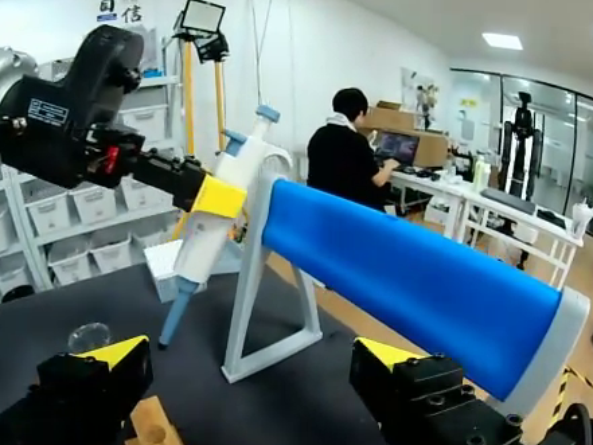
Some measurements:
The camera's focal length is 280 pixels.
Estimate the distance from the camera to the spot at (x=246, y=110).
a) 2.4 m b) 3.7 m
a

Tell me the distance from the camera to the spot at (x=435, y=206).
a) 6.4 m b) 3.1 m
b

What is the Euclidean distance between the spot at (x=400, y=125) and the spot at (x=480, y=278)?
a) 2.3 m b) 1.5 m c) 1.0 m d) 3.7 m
d

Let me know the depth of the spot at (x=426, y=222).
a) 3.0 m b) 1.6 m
a

